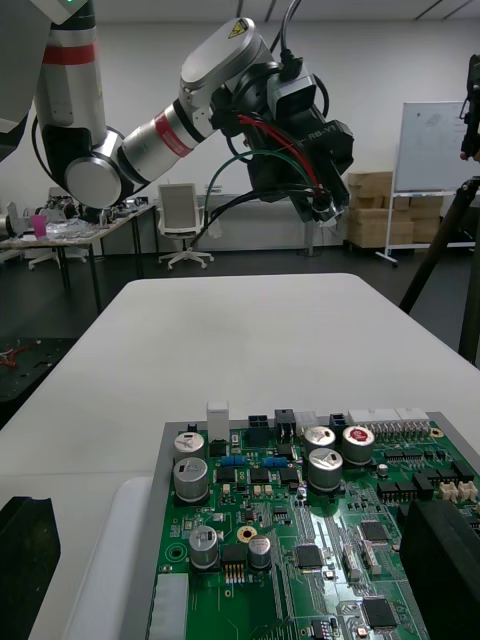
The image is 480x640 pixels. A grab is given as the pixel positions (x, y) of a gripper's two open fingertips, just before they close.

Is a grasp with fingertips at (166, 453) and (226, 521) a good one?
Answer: No

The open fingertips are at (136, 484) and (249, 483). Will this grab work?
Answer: Yes

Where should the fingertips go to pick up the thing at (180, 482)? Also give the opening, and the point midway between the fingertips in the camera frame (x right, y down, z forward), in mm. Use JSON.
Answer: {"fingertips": [[153, 492], [229, 482]], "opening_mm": 40, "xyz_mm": [-22, 88, 207]}

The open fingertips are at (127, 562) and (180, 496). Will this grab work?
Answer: No

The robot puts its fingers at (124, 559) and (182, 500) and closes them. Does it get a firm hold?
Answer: No

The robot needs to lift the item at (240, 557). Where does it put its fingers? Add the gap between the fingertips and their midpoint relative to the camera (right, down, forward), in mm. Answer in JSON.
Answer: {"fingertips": [[220, 600], [228, 518]], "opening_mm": 39, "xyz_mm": [-4, 102, 170]}

